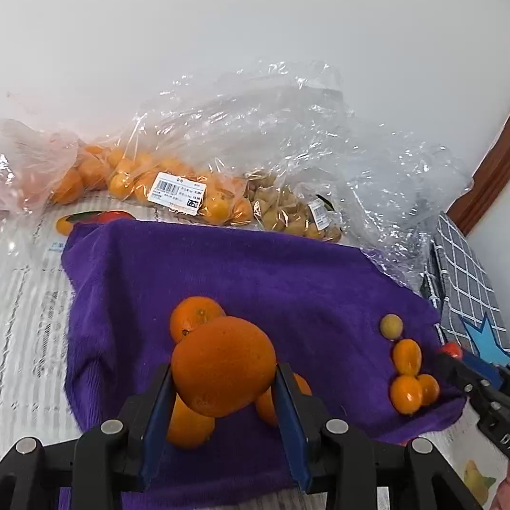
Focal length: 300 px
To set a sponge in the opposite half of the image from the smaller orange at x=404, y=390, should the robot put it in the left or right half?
left
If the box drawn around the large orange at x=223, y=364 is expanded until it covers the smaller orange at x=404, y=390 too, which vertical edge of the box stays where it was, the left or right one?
left
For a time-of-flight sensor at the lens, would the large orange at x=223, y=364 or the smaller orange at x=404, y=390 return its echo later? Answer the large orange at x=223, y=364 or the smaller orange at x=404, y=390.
the smaller orange
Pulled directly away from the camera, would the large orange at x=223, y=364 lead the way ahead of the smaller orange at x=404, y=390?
no
